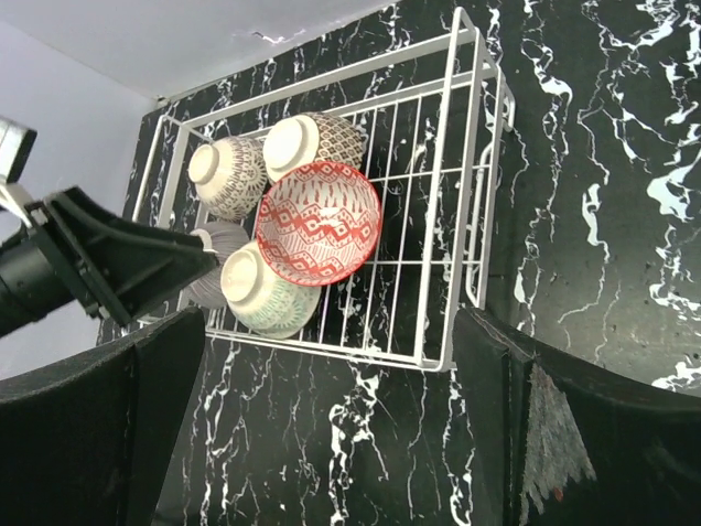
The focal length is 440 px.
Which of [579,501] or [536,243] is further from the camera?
[536,243]

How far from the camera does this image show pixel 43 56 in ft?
2.46

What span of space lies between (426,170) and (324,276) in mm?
158

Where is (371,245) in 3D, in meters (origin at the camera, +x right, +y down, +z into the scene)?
(0.018, -0.015, 0.375)

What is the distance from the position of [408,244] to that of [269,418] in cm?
26.1

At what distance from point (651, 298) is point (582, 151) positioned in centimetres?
13.4

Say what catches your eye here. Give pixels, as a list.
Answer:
- striped bowl [214, 246]

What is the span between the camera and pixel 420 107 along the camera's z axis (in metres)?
0.48

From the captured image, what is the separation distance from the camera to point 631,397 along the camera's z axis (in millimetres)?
68

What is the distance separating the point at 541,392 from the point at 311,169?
35.0cm

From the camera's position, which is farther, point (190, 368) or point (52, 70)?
point (52, 70)

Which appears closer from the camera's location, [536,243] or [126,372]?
[126,372]

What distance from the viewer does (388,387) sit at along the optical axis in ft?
1.40

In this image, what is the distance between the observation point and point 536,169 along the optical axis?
1.269ft

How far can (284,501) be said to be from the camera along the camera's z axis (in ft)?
1.54

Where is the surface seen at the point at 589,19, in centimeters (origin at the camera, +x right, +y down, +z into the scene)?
(21.6, -22.0, 38.8)

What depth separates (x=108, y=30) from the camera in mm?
694

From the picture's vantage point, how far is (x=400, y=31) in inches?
20.47
